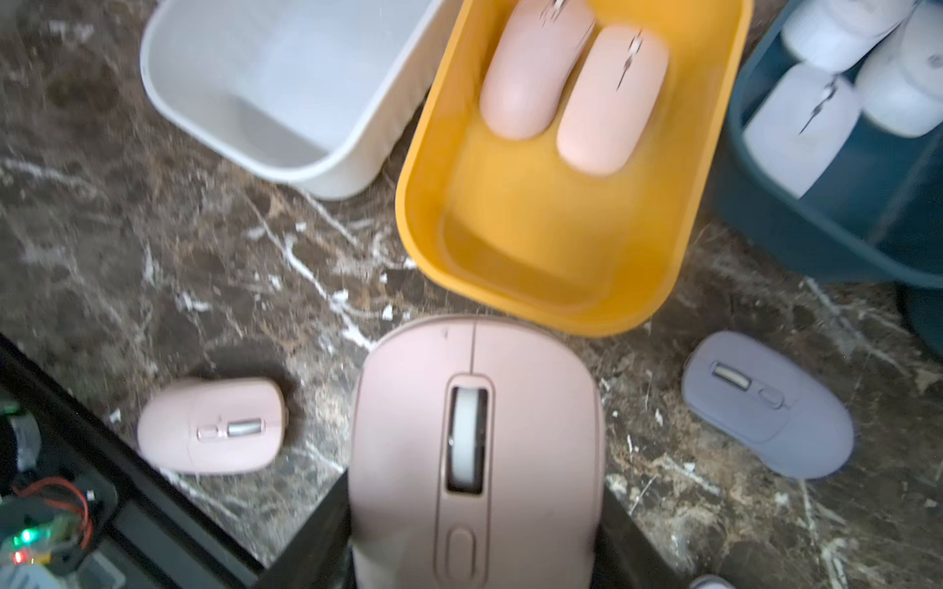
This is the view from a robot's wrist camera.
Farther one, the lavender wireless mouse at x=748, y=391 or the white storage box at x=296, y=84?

The white storage box is more distant.

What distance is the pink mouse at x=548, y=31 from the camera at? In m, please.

Roughly 0.229 m.

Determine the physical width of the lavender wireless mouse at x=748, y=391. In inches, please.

Probably around 2.2 in.

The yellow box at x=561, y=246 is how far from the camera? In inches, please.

9.8 in.

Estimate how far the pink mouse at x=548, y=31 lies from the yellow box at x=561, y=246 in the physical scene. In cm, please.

13.9 cm or so.

